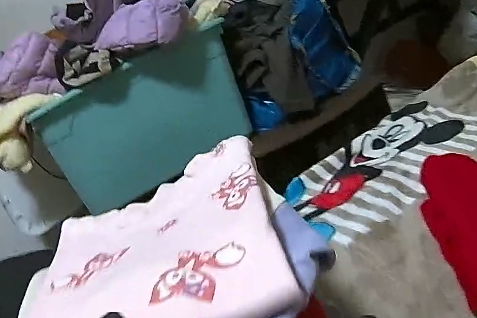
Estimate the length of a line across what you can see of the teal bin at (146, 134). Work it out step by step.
Actual size ~ 44.6 cm
Edge pixels: (59, 170), (233, 72)
Size in the image = sqrt((233 - 59)**2 + (170 - 72)**2) = 200 px
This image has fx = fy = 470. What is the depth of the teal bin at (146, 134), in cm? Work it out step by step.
Depth = focal length * actual size / size in the image = 470 * 44.6 / 200 = 104.8 cm
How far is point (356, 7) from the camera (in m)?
1.15
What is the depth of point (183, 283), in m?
0.23
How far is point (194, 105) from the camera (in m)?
1.02
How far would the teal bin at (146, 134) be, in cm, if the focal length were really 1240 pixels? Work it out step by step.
Depth = focal length * actual size / size in the image = 1240 * 44.6 / 200 = 276.5 cm
